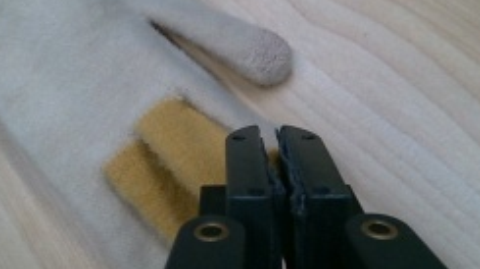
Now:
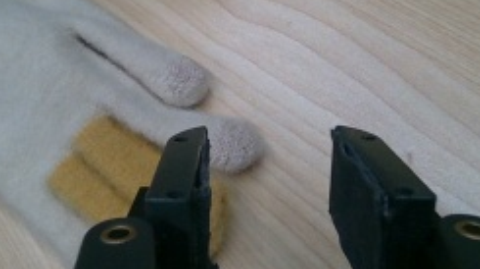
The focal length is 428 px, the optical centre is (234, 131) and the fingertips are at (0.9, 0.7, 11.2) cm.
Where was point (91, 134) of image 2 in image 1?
[158, 119]
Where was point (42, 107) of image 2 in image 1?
[109, 84]
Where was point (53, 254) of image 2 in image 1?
[111, 256]
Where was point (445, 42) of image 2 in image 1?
out of view
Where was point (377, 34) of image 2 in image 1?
[459, 56]
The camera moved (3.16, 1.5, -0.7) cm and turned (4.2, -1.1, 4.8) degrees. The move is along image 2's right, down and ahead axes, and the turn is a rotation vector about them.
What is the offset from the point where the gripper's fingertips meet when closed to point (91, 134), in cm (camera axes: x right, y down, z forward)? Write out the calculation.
In image 1: (158, 119)
Lens distortion: small
Without the rotation = (158, 119) rotated by (-4.2, 1.1, -4.8) degrees = (167, 156)
Disparity in x = 167 - 91 = 76 px
Pixels from centre = 167 - 234 = -67 px
Depth = (focal length * move right - pixels from centre * move ahead) / disparity = (428 * 3.16 - (-67) * (-0.7)) / 76 = (1352.48 - 46.9) / 76 = 1305.58 / 76 = 17.2 cm
Right of the camera = (x - centre x) * depth / focal length = (91 - 234) * 17.2 / 428 = -5.7 cm
Down from the camera = (y - centre y) * depth / focal length = (134 - 131) * 17.2 / 428 = 0.1 cm
Offset = (right, down, depth) - fingertips = (-5.7, 0.1, 17.2) - (0.9, 0.7, 11.2) = (-6.6, -0.6, 6.0) cm
If I closed now, would that point be between the fingertips? no
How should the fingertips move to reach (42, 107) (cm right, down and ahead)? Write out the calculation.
In image 1: (109, 84)
Lens distortion: small
Without the rotation = (109, 84) rotated by (-4.2, 1.1, -4.8) degrees = (116, 126)
Disparity in x = 116 - 42 = 74 px
Pixels from centre = 116 - 234 = -118 px
Depth = (focal length * move right - pixels from centre * move ahead) / disparity = (428 * 3.16 - (-118) * (-0.7)) / 74 = (1352.48 - 82.6) / 74 = 1269.88 / 74 = 17.2 cm
Right of the camera = (x - centre x) * depth / focal length = (42 - 234) * 17.2 / 428 = -7.7 cm
Down from the camera = (y - centre y) * depth / focal length = (107 - 131) * 17.2 / 428 = -1.0 cm
Offset = (right, down, depth) - fingertips = (-7.7, -1.0, 17.2) - (0.9, 0.7, 11.2) = (-8.6, -1.7, 6.0) cm
If I closed now, would that point be between the fingertips? no
